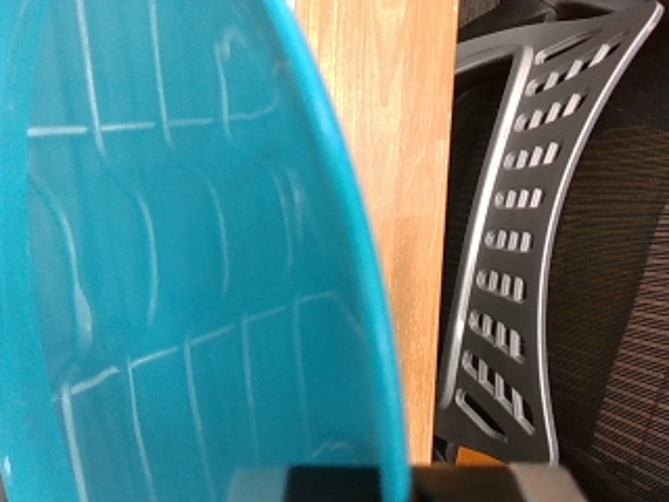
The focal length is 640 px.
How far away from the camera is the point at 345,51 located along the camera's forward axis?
0.322 metres

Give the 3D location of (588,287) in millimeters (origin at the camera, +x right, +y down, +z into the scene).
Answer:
(212, 33, 561)

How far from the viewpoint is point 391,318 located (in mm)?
357

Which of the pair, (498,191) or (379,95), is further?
(498,191)

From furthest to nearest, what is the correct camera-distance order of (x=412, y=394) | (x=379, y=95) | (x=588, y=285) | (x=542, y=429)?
(x=588, y=285) → (x=542, y=429) → (x=412, y=394) → (x=379, y=95)

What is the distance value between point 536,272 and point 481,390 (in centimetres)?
13.0

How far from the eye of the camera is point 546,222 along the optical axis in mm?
506

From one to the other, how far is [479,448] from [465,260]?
174mm

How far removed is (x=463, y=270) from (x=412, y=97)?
0.267 m

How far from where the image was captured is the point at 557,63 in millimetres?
591

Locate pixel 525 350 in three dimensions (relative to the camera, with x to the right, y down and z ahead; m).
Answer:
(0.144, 0.080, 0.511)

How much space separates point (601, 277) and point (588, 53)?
0.194 m

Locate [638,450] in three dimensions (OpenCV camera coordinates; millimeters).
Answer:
(226, 155, 496)

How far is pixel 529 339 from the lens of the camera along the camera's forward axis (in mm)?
507

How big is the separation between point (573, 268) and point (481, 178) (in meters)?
0.115

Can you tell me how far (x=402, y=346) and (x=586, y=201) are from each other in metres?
0.297

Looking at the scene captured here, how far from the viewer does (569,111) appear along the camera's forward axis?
530mm

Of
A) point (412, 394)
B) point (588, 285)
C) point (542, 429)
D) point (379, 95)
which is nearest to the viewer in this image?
point (379, 95)

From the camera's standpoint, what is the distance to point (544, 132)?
547 mm

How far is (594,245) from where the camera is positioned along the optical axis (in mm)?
564

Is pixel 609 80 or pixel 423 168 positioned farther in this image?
pixel 609 80

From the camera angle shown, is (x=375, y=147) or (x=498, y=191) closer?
(x=375, y=147)

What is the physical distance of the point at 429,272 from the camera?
14.53 inches
